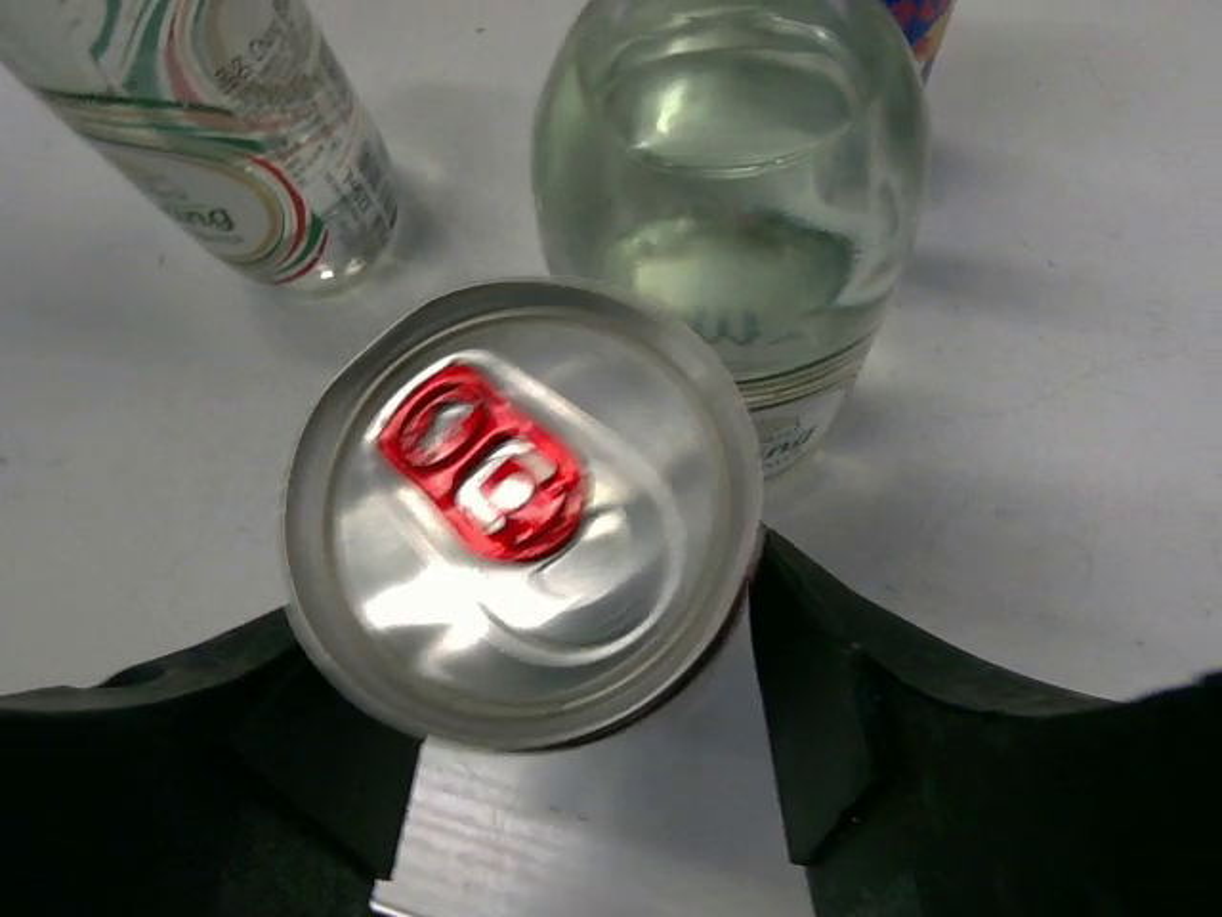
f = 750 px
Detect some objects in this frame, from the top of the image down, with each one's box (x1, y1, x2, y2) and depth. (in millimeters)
clear glass bottle: [0, 0, 397, 290], 174 mm
clear glass bottle: [533, 0, 930, 472], 96 mm

